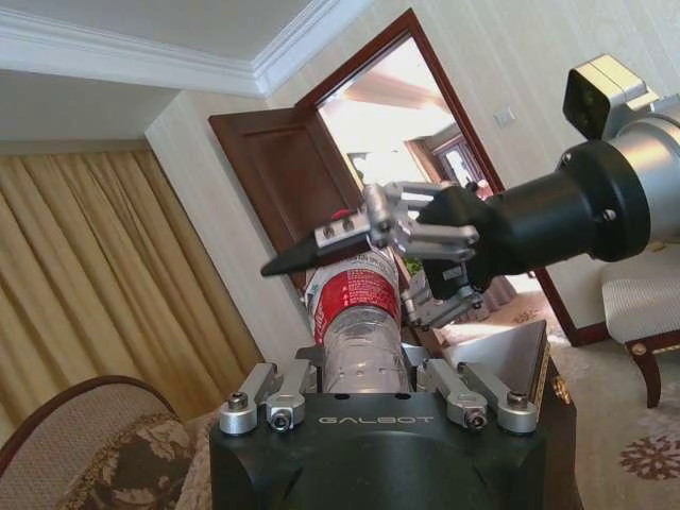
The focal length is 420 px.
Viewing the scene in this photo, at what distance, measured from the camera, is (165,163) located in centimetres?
247.9

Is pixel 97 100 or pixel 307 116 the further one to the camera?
pixel 307 116

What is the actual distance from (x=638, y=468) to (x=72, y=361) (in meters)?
2.454

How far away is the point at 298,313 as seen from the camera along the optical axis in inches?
88.89

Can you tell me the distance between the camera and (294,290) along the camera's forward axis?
2.217 meters

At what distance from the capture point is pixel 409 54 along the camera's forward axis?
94.90 inches

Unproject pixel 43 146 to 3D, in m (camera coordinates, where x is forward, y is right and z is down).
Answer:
(2.321, -1.680, -0.644)

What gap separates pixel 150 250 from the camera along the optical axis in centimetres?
269.5

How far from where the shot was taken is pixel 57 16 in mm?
1733

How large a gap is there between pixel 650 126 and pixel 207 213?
239.8 centimetres

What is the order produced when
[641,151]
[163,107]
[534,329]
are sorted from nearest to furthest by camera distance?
[641,151] → [534,329] → [163,107]

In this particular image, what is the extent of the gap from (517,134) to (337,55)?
1191 millimetres

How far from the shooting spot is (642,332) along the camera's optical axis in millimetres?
1526

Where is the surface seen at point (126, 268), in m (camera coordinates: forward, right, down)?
(2.529, -1.312, 0.045)

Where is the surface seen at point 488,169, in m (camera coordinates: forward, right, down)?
(2.323, 0.809, -0.509)

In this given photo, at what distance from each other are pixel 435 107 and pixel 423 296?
249.6 cm

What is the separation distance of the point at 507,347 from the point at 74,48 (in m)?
2.143

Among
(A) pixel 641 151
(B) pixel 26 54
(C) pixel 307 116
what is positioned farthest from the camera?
(C) pixel 307 116

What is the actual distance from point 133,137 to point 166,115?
34.0 centimetres

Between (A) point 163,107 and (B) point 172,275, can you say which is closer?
(A) point 163,107

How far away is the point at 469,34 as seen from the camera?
2192mm

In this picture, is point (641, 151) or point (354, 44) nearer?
point (641, 151)

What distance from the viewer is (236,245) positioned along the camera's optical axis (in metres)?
2.361
